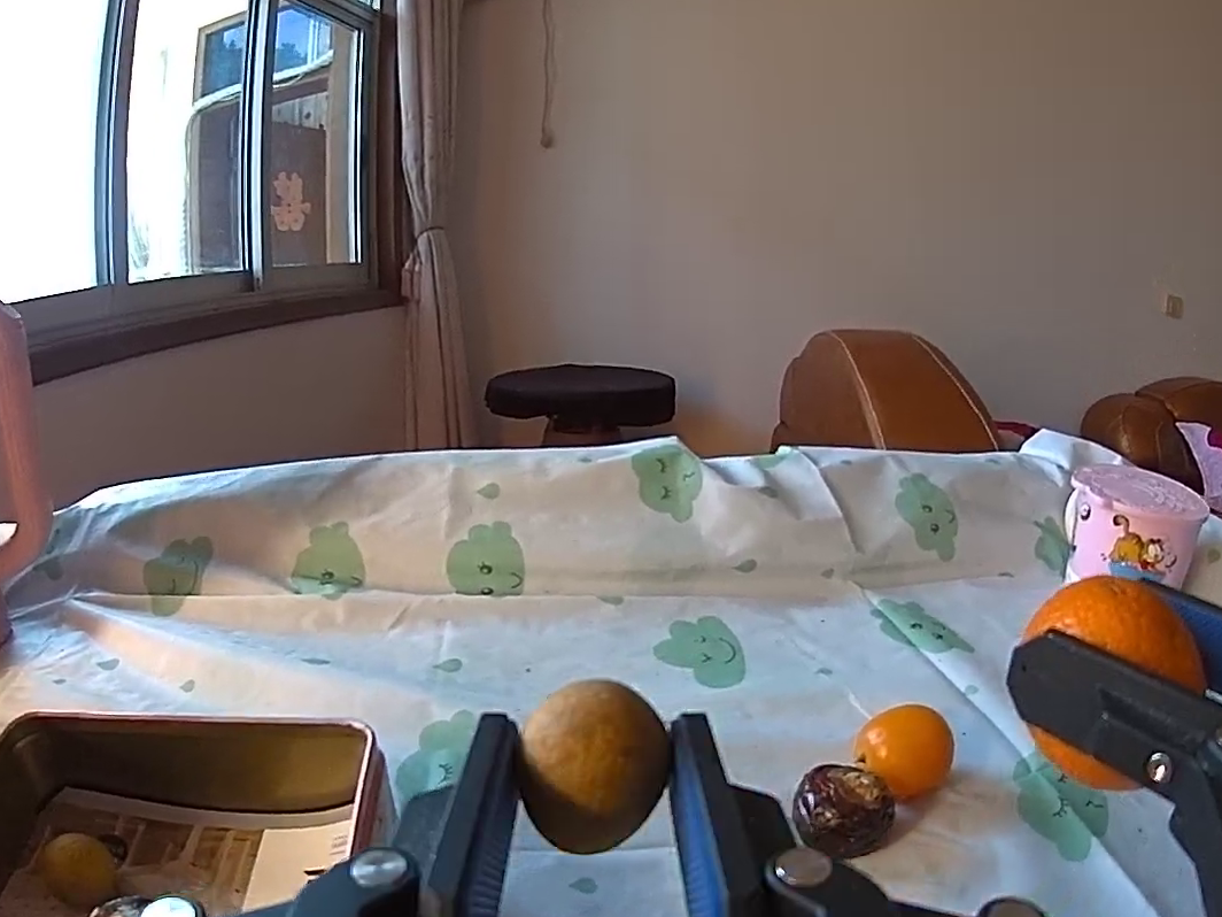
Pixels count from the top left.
Is the sign of range_to(the dark wrinkled fruit at [845, 809]) minus range_to(the pink cartoon cup) positive or negative? Return JSON.
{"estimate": "negative"}

If x increases rightward in the image, is the image x of the pink cartoon cup minus the image x of the dark wrinkled fruit at [845, 809] negative or positive? Return JSON.
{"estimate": "positive"}

If this photo were flipped horizontally, which side of the pink cartoon cup would the dark wrinkled fruit at [845, 809] appear on, right or left? Return JSON.
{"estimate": "right"}

